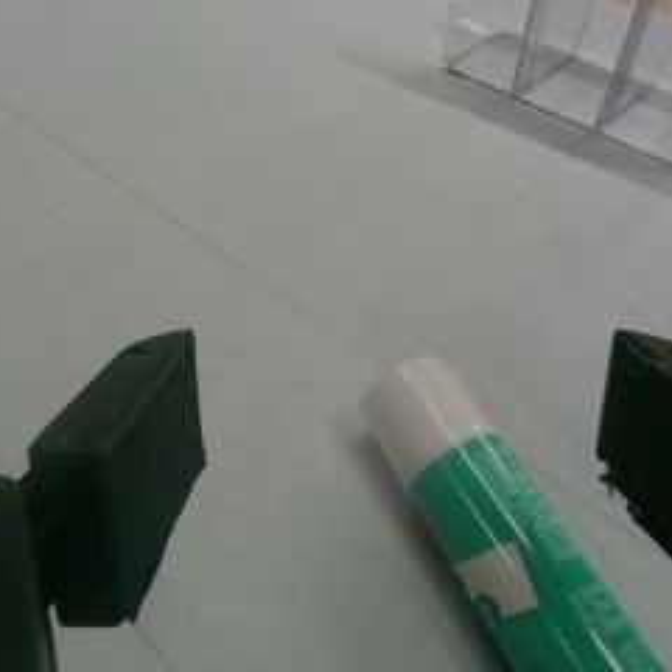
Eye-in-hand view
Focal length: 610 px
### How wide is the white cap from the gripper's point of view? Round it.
Approx. 1 in

